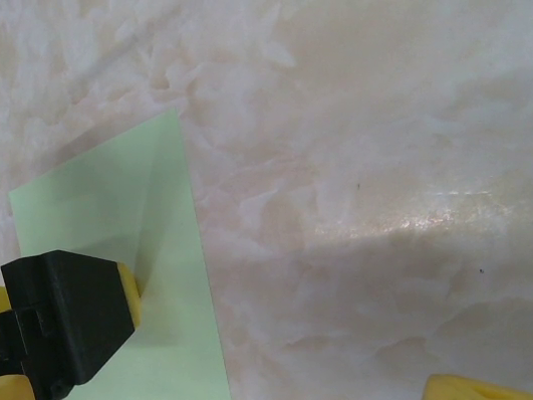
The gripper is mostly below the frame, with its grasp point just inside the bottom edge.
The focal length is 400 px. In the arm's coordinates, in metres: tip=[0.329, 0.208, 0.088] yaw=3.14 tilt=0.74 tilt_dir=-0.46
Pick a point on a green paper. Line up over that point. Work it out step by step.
Green paper: at (117, 203)
Where the gripper would land: (354, 313)
Offset right in the picture ≈ -0.144 m
Offset up in the picture ≈ 0.040 m
Picture right, in the arm's axes = (cos(yaw), sin(yaw)) = (cos(3.14), sin(3.14)) = (-1.000, 0.002)
Picture up, in the arm's axes = (-sin(yaw), cos(yaw)) = (-0.002, -1.000)
Move = offset right * picture right + offset up * picture up = -0.144 * (-1.000, 0.002) + 0.040 * (-0.002, -1.000) = (0.144, -0.040) m
Target = tip + move = (0.329, 0.208) + (0.144, -0.040) = (0.473, 0.168) m
Distance to move = sqrt(0.144^2 + (-0.040)^2) = 0.149 m
Lined up already (within 0.02 m)? 0.149 >= 0.02, so no
